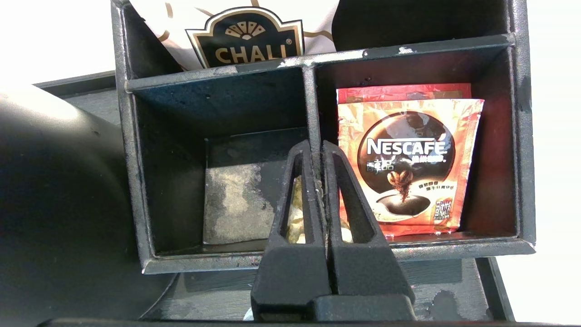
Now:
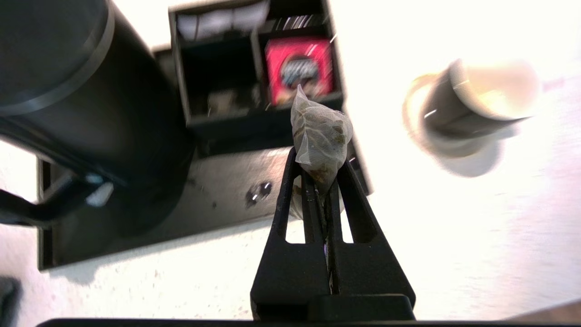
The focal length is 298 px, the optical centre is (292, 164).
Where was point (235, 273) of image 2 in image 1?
out of view
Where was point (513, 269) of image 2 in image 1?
out of view
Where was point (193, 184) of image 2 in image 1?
out of view
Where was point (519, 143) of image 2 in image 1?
out of view
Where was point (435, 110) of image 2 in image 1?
out of view
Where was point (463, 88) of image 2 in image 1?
out of view
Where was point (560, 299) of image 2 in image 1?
out of view
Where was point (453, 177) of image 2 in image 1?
out of view
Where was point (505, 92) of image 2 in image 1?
out of view
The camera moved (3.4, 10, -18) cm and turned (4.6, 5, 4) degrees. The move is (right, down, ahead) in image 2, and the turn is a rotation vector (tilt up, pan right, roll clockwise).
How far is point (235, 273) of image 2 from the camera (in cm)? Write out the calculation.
Same point in image 1: out of view, so can't triangulate
Depth ~ 32.7 cm
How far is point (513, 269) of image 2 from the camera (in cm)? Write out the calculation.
Same point in image 1: out of view, so can't triangulate
Depth ~ 33.2 cm
